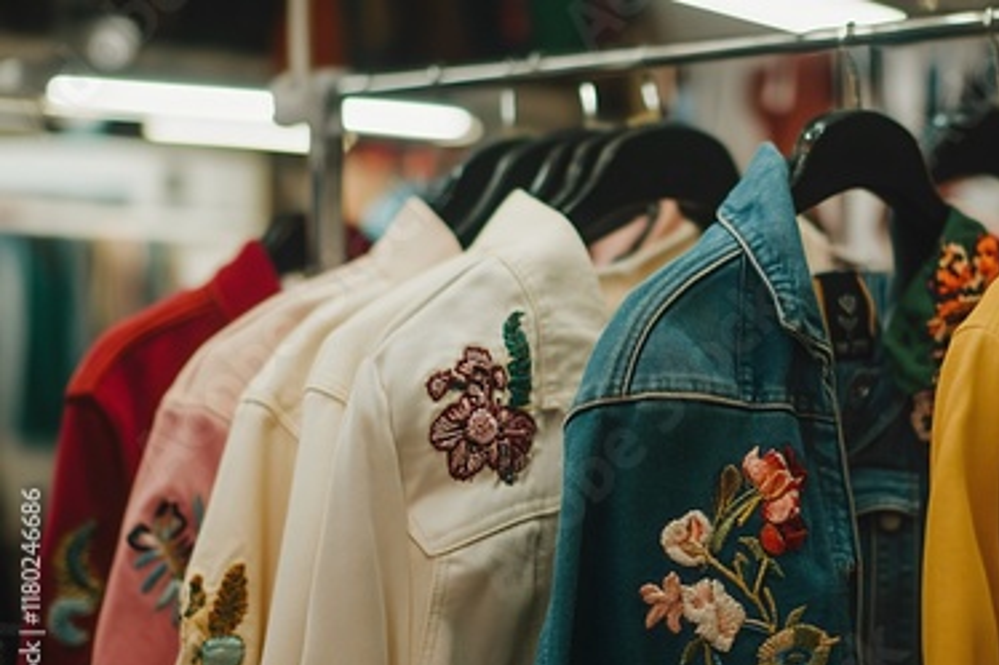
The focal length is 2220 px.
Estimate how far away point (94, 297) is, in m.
2.28
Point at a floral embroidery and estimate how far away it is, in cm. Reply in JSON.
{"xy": [746, 578], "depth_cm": 151.5}
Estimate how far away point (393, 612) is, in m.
1.61
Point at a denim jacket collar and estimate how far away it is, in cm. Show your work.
Pixel: (775, 241)
Endpoints: (751, 158), (826, 353)
Apparent size = sqrt((826 - 751)**2 + (353 - 158)**2) = 209 px
True size ~ 14.7 cm
Distance = focal length * true size / apparent size = 2220 * 14.7 / 209 = 156.1 cm
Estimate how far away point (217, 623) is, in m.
1.67
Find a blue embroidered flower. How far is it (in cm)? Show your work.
Pixel: (164, 551)
Endpoints: (158, 610), (169, 500)
Apparent size = sqrt((169 - 158)**2 + (610 - 500)**2) = 111 px
True size ~ 8.7 cm
Distance = focal length * true size / apparent size = 2220 * 8.7 / 111 = 174.0 cm
